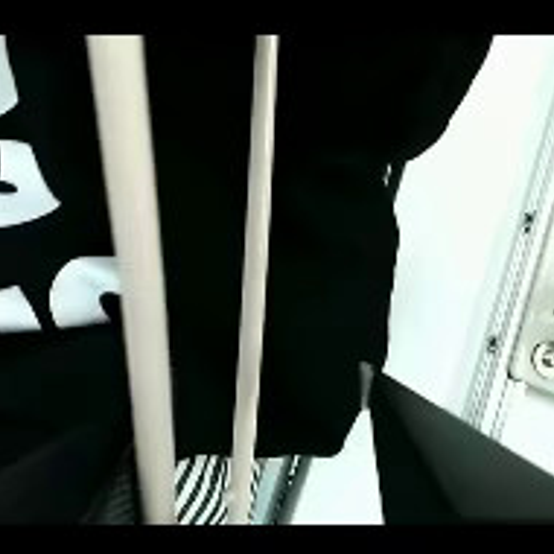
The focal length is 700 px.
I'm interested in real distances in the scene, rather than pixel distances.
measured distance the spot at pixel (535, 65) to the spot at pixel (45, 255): 28cm
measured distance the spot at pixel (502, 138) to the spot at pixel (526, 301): 9cm
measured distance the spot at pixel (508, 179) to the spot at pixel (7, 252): 26cm
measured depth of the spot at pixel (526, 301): 37cm
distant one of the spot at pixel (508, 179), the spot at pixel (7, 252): the spot at pixel (508, 179)
